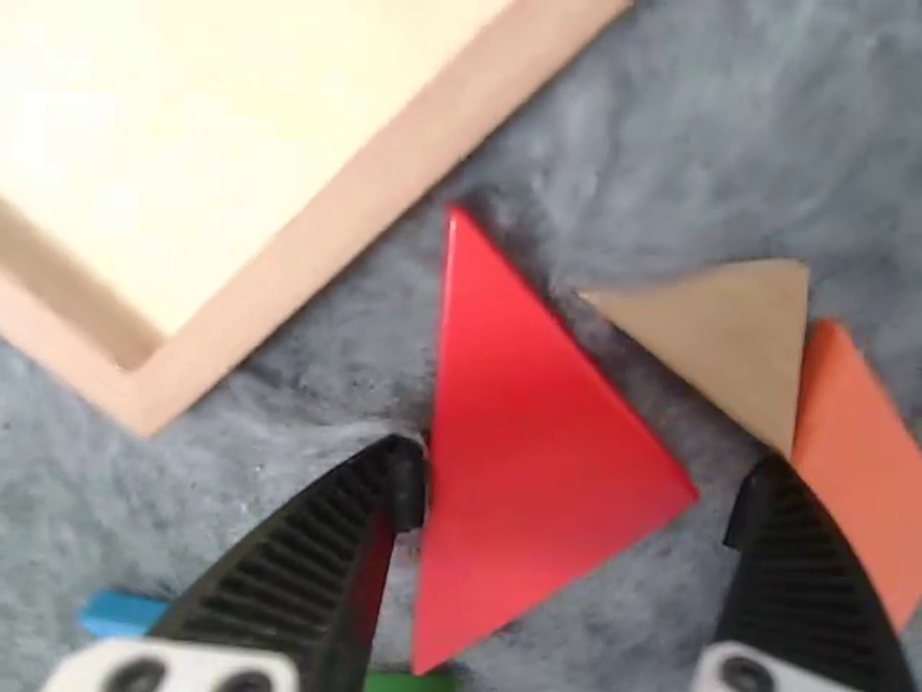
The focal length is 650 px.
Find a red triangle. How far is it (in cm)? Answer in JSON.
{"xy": [552, 476], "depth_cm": 11.2}
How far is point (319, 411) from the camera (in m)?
0.119
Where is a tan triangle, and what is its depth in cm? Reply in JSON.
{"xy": [725, 325], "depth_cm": 10.5}
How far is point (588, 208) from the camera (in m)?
0.102
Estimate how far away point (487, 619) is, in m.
0.127
